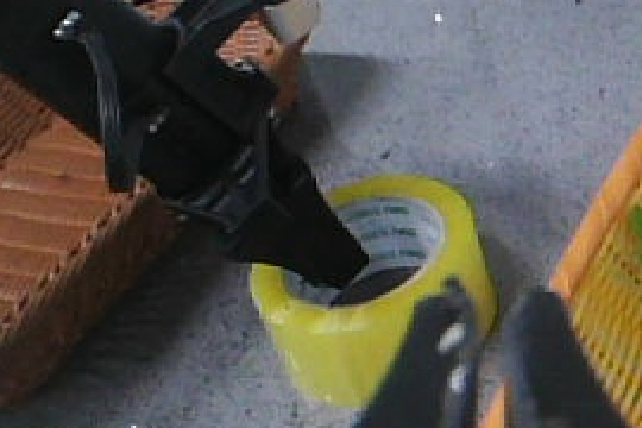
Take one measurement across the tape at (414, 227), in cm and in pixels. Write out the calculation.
True size ≈ 10.5 cm
Opposite edges: (274, 341), (473, 224)
Apparent size = √((473 - 274)² + (341 - 224)²) = 231 px
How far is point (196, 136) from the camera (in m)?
0.486
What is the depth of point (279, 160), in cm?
51.4
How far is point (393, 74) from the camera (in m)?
0.772
